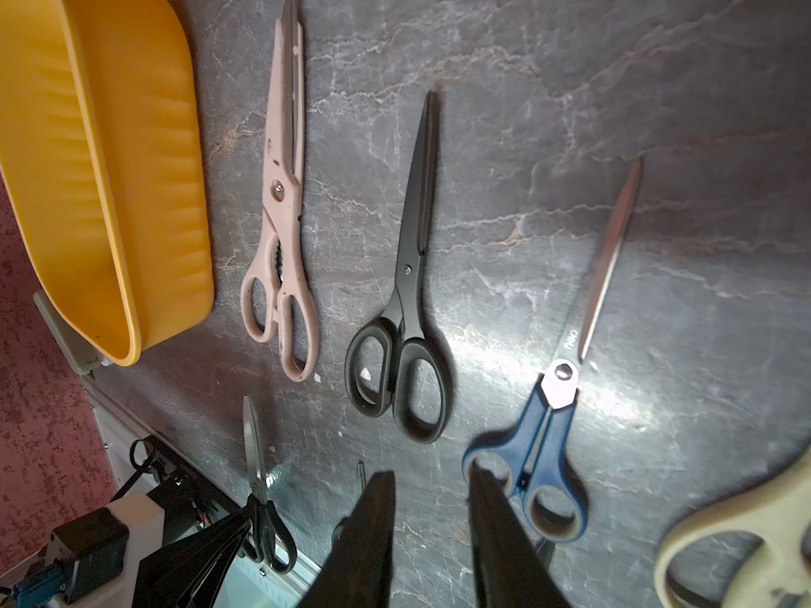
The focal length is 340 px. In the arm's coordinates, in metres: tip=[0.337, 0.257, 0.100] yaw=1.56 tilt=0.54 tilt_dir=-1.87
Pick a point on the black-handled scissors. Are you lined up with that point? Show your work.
Black-handled scissors: at (394, 328)
Where the gripper would land: (519, 358)
Offset right in the image ≈ -0.069 m
Offset up in the image ≈ 0.002 m
Image right, in the arm's axes = (cos(yaw), sin(yaw)) = (cos(1.56), sin(1.56)) = (0.011, 1.000)
Image up, in the arm's axes = (-sin(yaw), cos(yaw)) = (-1.000, 0.011)
Move = offset right * image right + offset up * image up = -0.069 * (0.011, 1.000) + 0.002 * (-1.000, 0.011) = (-0.003, -0.069) m
Goal = tip + move = (0.337, 0.257) + (-0.003, -0.069) = (0.334, 0.188) m
Distance to move = sqrt((-0.003)^2 + (-0.069)^2) = 0.069 m
Lined up (within 0.02 m)? 0.069 >= 0.02, so no
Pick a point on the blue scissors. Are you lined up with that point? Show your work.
Blue scissors: at (539, 435)
Where the gripper would land: (519, 358)
Offset right in the image ≈ 0.014 m
Offset up in the image ≈ -0.035 m
Image right, in the arm's axes = (cos(yaw), sin(yaw)) = (cos(1.56), sin(1.56)) = (0.011, 1.000)
Image up, in the arm's axes = (-sin(yaw), cos(yaw)) = (-1.000, 0.011)
Move = offset right * image right + offset up * image up = 0.014 * (0.011, 1.000) + (-0.035) * (-1.000, 0.011) = (0.035, 0.014) m
Goal = tip + move = (0.337, 0.257) + (0.035, 0.014) = (0.372, 0.271) m
Distance to move = sqrt(0.035^2 + 0.014^2) = 0.038 m
Lined up (within 0.02 m)? 0.038 >= 0.02, so no
